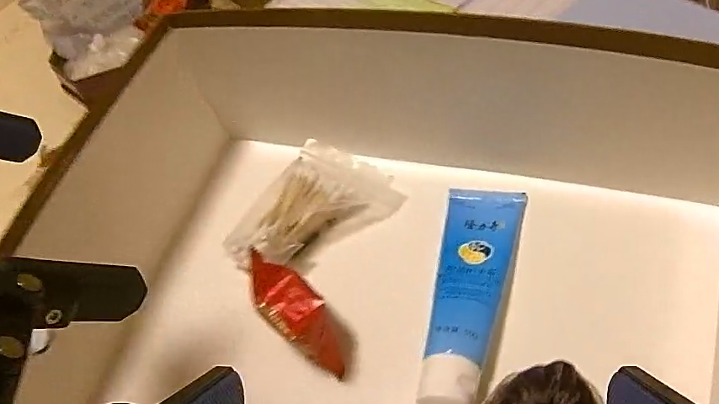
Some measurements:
Query: Is the red snack packet near (x=292, y=307)'s width bigger than 6 centimeters? (yes/no)
Result: no
Query: Give me a length estimate for the red snack packet near (x=292, y=307). Answer in cm. Reply in plain English.
Result: The overall length of the red snack packet near (x=292, y=307) works out to 6.6 centimeters.
Query: Please tell me the depth of the red snack packet near (x=292, y=307) as seen from the camera. Answer in cm. Reply in plain English.
Result: The distance between the lens and the red snack packet near (x=292, y=307) is 30.7 centimeters.
